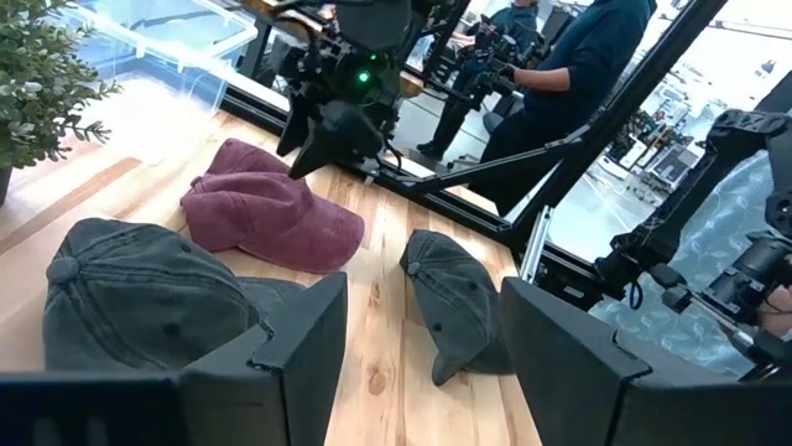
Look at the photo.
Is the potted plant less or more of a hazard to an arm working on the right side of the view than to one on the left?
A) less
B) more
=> A) less
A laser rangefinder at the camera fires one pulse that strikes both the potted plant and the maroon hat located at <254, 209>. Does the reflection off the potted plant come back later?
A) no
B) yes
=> A) no
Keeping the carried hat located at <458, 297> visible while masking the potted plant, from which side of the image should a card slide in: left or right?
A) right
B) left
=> B) left
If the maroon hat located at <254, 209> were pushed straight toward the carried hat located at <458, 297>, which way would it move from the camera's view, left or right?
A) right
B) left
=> A) right
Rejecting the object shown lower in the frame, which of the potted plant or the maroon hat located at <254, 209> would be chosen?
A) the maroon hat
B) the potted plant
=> B) the potted plant
